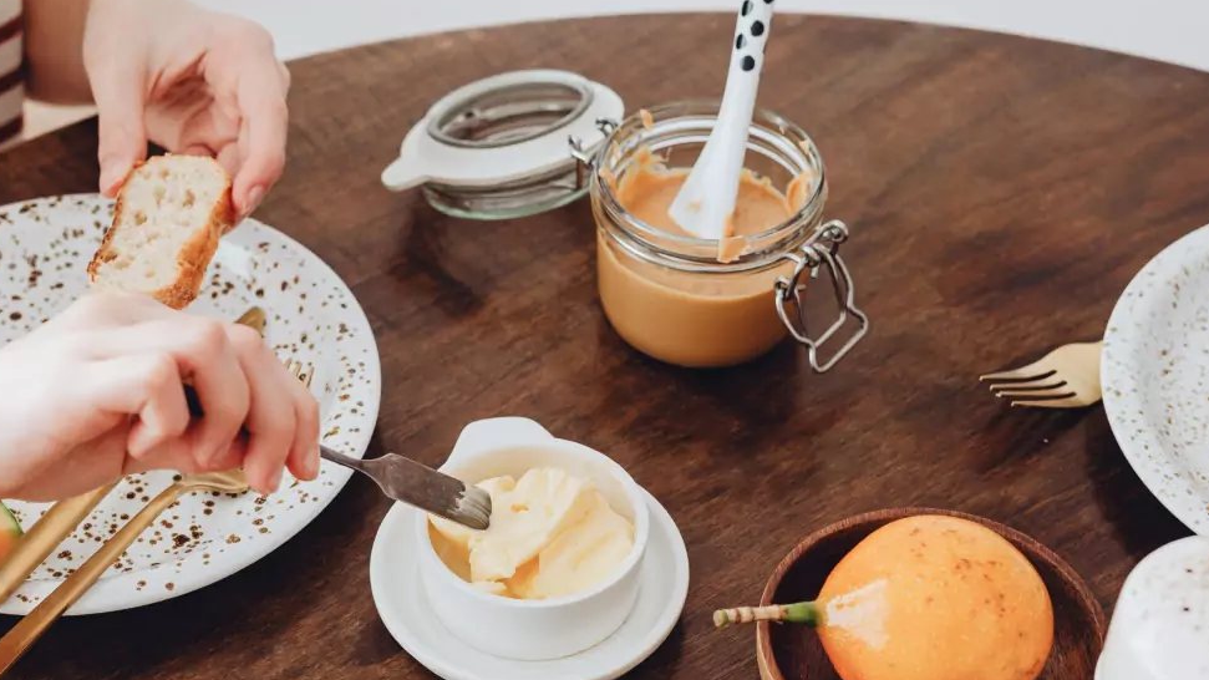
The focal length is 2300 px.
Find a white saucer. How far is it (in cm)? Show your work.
Position in the image: (509, 670)
Edges: (382, 618), (679, 622)
Size in the image = sqrt((679 - 382)**2 + (622 - 618)**2) = 297 px
Real size ~ 11.4 cm
Depth = focal length * real size / size in the image = 2300 * 11.4 / 297 = 88.3 cm
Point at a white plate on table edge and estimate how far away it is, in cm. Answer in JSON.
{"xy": [28, 290], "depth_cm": 107.0}
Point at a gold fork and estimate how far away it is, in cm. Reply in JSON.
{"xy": [52, 613], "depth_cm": 89.0}
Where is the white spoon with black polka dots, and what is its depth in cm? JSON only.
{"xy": [740, 72], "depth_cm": 97.1}
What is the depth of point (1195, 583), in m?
0.733
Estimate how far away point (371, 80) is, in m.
1.174
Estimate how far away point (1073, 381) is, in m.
0.962
